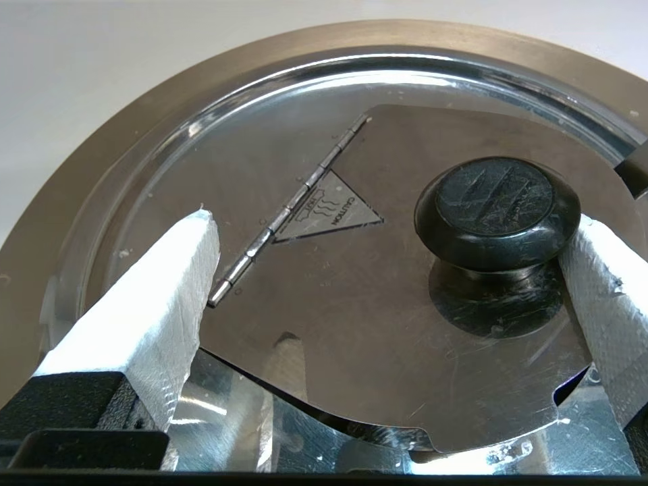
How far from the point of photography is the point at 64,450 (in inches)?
2.63

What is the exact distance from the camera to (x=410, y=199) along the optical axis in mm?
175

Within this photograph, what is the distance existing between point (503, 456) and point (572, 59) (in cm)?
19.5

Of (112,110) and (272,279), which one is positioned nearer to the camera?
(272,279)

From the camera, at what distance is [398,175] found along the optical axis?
0.602 ft

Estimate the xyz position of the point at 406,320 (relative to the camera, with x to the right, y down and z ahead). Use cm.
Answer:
(2.7, 2.5, 14.3)

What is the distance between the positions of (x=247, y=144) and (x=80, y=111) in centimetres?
9.4

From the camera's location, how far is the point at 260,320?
0.498 feet

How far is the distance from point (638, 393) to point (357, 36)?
0.21 metres

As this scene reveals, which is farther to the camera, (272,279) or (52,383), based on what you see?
(272,279)

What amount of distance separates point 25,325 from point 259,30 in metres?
0.20

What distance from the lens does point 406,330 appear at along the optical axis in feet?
0.46

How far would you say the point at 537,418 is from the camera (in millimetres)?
116

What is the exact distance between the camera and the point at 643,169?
154mm

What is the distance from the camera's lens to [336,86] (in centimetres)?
22.0

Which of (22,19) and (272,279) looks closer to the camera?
(272,279)

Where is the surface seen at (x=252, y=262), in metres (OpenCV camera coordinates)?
(-0.027, 0.007, 0.165)

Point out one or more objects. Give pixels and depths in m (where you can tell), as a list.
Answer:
- black knob (496, 202)
- stainless lid (346, 303): 0.151 m
